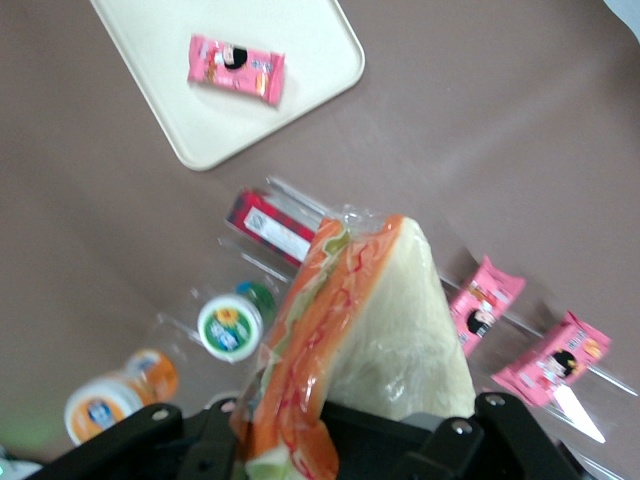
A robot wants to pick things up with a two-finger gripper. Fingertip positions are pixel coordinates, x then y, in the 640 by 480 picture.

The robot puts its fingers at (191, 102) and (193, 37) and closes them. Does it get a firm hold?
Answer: No

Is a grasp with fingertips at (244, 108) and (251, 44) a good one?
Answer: Yes

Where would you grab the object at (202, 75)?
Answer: [[233, 102], [245, 45]]

